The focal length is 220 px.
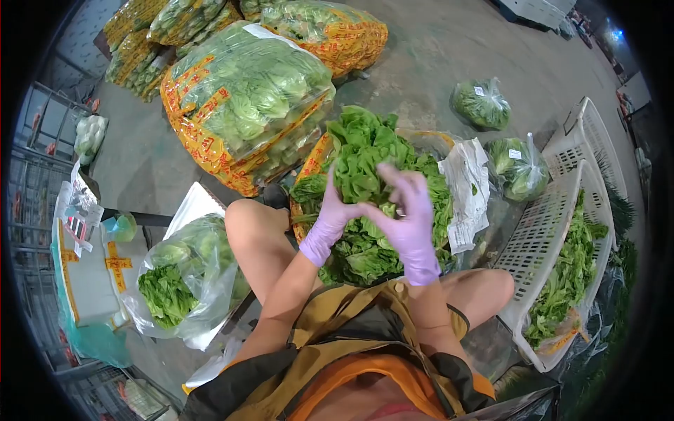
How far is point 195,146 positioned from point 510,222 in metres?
1.184

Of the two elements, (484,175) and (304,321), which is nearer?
(304,321)

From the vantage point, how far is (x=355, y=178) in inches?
9.69

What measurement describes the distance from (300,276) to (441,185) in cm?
61.2

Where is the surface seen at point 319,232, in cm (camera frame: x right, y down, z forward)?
(-3.1, 4.2, 35.0)

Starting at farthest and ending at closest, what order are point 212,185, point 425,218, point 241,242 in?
point 212,185 > point 241,242 > point 425,218

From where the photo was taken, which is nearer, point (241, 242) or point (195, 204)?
point (241, 242)

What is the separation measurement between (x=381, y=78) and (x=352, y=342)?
1016mm

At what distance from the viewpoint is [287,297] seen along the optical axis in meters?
0.342

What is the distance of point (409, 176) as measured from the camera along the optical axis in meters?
0.262

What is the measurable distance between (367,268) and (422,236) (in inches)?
17.59

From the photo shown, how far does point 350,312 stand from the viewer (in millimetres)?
455

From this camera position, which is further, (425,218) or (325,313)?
(325,313)

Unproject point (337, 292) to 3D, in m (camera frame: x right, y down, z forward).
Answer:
(-0.001, 0.200, 0.472)

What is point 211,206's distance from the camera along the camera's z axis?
69.8 centimetres

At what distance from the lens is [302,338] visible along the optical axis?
39.8 centimetres

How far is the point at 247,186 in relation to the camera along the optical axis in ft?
2.364

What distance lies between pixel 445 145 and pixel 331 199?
2.026 ft

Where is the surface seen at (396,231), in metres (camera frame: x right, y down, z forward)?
(0.072, 0.031, 0.261)

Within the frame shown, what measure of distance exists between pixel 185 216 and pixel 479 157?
115.4 cm

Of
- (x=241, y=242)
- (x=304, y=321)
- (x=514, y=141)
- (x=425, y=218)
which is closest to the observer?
(x=425, y=218)

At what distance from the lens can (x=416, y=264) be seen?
27.8cm

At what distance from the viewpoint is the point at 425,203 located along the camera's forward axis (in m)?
0.257
